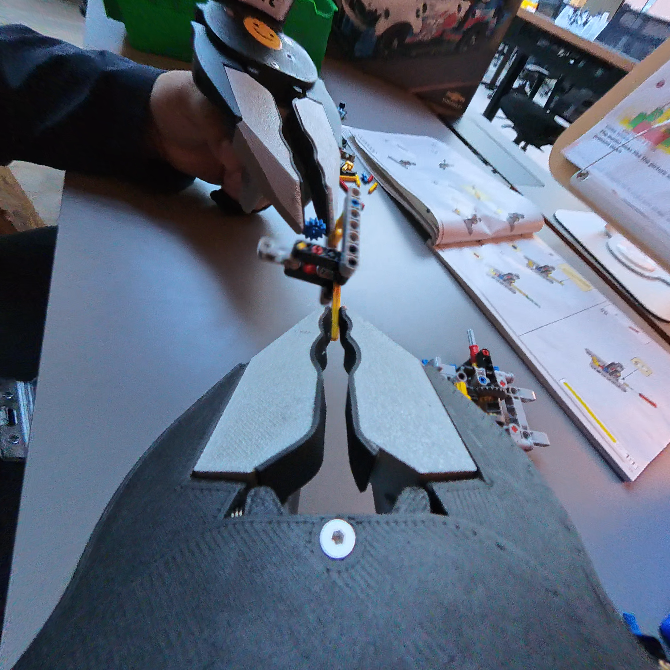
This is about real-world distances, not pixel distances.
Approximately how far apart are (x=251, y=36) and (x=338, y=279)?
0.169 meters

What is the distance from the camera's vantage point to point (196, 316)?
0.207 metres

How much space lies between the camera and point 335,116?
0.674ft

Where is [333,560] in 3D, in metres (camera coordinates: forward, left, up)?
(0.047, 0.000, -0.037)

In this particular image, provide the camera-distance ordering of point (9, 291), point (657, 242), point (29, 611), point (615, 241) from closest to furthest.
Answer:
point (29, 611), point (9, 291), point (657, 242), point (615, 241)

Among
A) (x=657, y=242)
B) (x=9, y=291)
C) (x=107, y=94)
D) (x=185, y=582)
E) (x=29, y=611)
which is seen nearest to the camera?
(x=185, y=582)

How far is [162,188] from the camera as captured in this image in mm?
273

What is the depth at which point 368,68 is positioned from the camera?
0.636 meters

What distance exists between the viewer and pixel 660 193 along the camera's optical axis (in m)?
0.335

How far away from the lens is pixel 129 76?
225 millimetres

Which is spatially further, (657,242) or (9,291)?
(657,242)

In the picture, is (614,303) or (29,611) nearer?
(29,611)

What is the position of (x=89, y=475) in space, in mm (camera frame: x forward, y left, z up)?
(142, 119, -68)

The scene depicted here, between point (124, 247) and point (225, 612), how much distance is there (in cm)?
25.4

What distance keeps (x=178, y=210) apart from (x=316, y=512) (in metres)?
0.264

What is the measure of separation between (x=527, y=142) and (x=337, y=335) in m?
2.614

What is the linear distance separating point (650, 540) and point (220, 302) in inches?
13.54

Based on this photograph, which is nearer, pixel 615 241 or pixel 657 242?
pixel 657 242

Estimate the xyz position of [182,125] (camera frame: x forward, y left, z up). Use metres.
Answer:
(0.220, 0.114, 0.156)

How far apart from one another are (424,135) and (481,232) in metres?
0.297

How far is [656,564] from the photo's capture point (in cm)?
18.9

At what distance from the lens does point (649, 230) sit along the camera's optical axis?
0.333 m

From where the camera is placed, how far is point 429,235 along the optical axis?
13.54 inches
